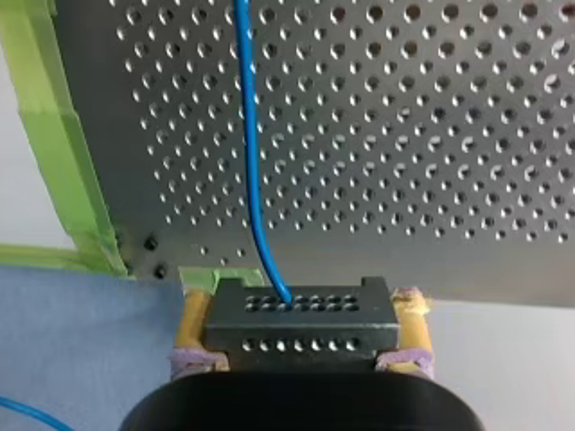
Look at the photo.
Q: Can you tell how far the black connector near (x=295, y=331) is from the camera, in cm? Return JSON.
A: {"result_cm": 10.9}
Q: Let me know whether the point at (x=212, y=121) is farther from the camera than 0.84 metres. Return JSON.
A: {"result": false}
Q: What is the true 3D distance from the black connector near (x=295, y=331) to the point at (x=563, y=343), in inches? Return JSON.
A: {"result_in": 15.2}
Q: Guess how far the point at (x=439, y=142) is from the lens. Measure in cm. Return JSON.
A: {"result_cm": 34.0}
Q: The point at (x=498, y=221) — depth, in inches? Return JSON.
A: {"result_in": 14.3}
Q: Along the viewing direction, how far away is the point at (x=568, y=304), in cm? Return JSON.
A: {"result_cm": 39.5}
